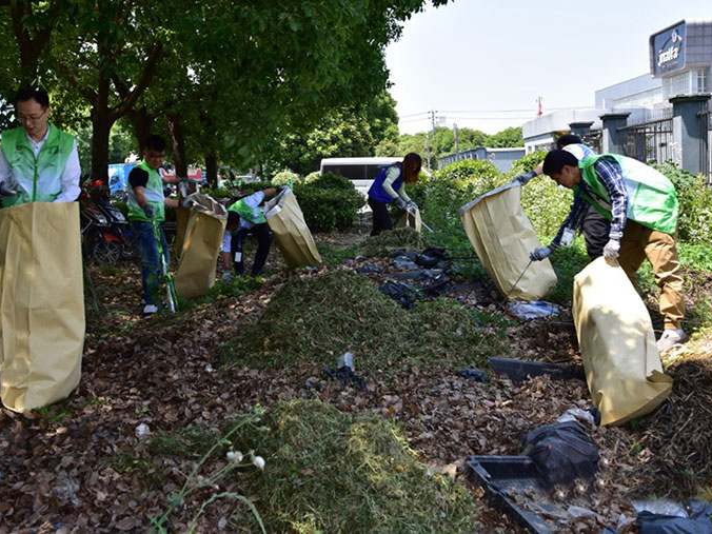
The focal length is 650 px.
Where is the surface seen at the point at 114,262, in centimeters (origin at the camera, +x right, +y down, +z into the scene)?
(-341, -6, 916)

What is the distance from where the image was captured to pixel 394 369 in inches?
167

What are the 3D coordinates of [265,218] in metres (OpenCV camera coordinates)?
(-0.94, -0.51, 6.79)

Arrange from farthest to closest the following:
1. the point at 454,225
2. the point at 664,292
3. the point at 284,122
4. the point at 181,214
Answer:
1. the point at 454,225
2. the point at 181,214
3. the point at 284,122
4. the point at 664,292

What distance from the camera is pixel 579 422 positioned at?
351 cm

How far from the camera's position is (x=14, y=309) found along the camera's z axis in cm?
345

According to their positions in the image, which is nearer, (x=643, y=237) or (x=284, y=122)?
(x=643, y=237)

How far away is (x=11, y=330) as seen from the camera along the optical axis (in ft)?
11.3

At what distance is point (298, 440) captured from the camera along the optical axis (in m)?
2.85

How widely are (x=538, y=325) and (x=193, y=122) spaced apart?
10.8m

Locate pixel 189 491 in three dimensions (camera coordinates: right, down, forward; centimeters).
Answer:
(-63, 85, 245)

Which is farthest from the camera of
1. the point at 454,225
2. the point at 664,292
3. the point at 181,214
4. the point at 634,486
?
the point at 454,225

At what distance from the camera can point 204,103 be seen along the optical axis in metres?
12.5

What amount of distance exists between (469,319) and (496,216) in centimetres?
98

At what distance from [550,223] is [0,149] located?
7348 mm

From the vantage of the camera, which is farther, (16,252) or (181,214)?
(181,214)

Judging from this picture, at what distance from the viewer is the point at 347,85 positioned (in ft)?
32.7

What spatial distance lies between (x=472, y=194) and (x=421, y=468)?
1053 cm

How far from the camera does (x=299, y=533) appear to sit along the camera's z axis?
8.02 feet

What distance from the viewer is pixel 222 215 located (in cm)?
598

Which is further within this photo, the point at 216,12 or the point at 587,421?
the point at 216,12

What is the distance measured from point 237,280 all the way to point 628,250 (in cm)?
385

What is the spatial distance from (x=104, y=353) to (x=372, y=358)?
187 cm
